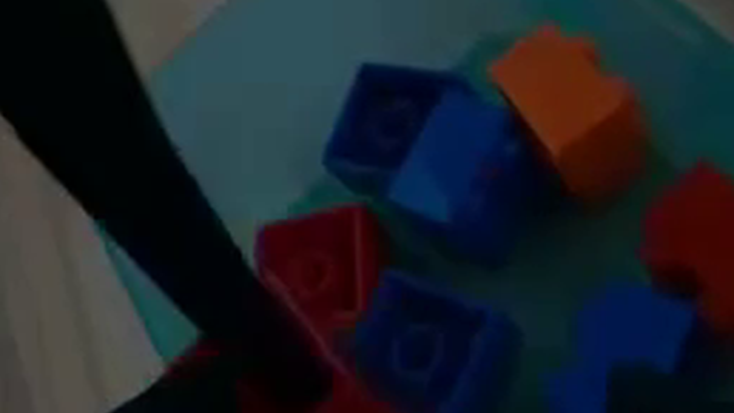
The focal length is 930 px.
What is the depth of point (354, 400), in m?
0.11
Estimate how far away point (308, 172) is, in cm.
27.5
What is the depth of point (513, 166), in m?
0.22
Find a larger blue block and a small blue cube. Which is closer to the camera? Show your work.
Larger blue block: at (467, 178), depth ≈ 21.6 cm
Small blue cube: at (633, 326), depth ≈ 18.6 cm
Depths: 18.6 < 21.6
Answer: small blue cube
